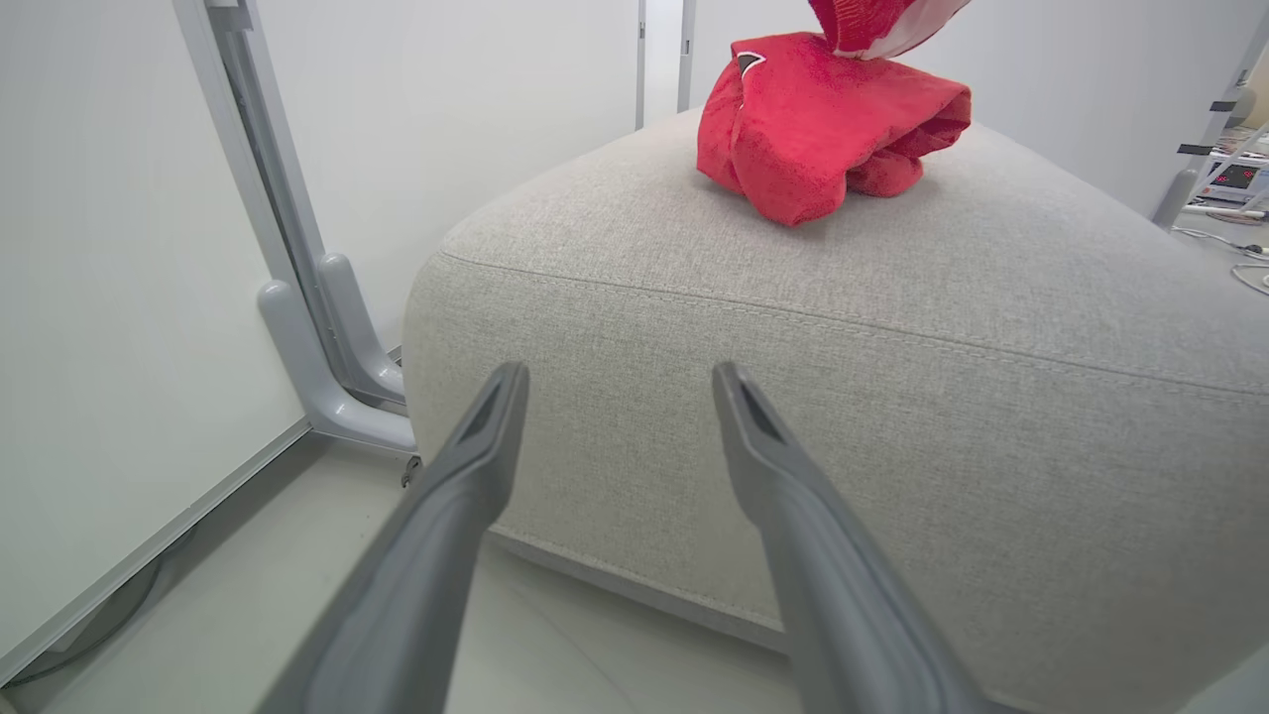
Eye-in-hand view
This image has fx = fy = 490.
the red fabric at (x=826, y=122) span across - 6 inches
